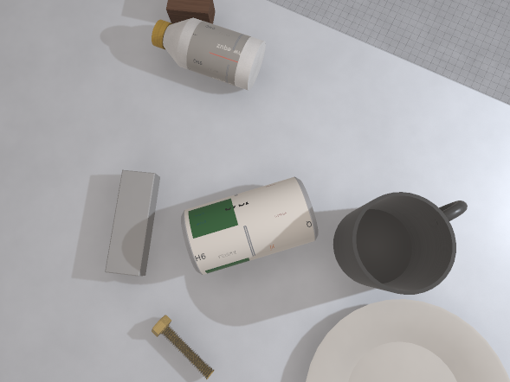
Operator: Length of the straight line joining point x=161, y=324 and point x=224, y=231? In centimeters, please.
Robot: 12.0
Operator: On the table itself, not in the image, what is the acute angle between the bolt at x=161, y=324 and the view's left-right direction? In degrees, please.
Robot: 41
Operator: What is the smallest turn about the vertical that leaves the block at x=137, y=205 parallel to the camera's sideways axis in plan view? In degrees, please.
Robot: 84
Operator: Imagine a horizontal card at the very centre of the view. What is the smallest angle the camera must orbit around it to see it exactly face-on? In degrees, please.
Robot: 9
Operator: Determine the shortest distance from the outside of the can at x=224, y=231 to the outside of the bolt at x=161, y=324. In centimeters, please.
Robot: 5.8
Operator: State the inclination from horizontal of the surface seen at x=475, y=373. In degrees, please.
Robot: 20
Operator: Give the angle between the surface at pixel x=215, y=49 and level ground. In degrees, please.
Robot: 19
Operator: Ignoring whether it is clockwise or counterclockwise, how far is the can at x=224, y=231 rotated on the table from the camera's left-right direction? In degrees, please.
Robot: 17
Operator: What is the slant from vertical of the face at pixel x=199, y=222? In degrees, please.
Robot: 66
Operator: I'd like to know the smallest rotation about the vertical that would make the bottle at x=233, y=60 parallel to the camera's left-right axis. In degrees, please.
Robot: 21
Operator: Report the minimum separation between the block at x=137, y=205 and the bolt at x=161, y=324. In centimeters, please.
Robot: 4.5
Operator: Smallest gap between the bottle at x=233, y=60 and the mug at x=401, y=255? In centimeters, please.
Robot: 16.9
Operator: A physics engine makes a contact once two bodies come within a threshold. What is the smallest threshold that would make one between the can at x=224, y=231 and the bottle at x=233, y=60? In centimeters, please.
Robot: 10.8
